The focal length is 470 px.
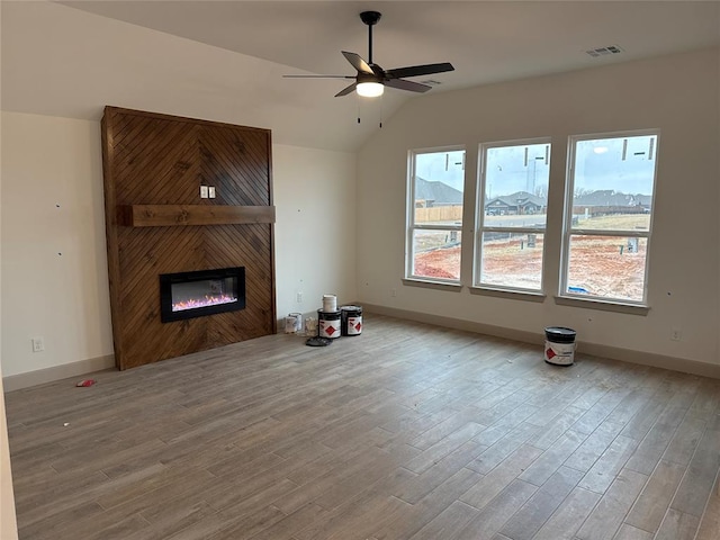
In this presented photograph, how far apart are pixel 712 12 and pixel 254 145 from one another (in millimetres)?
4360

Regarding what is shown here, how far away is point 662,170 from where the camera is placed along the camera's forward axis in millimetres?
4582

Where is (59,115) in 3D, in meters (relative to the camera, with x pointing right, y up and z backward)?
(-2.66, 1.37, -4.20)

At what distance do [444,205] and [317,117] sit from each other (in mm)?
1990

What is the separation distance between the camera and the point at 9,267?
4.07 meters

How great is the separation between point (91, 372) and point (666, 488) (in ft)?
15.6

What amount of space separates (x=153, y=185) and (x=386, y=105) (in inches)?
124

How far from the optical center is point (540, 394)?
4.09 meters

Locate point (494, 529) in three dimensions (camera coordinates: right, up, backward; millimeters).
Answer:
(682, -1315, -2404)

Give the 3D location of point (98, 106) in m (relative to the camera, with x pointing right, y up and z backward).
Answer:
(-2.37, 1.48, -4.29)

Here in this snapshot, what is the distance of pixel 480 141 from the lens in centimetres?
577

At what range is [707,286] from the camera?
443 centimetres

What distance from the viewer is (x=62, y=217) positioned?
4.32 m

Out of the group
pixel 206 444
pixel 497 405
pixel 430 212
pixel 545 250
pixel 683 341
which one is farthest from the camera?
pixel 430 212

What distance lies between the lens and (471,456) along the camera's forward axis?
3.10m

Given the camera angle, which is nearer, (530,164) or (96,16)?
(96,16)

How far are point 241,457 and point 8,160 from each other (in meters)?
3.20

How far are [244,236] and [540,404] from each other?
363 centimetres

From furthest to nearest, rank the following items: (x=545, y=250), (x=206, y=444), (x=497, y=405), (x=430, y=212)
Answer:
(x=430, y=212), (x=545, y=250), (x=497, y=405), (x=206, y=444)

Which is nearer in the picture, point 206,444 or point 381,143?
point 206,444

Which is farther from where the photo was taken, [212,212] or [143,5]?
[212,212]

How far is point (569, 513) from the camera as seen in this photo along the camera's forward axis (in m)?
2.53

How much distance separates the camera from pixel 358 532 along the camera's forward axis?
7.80ft
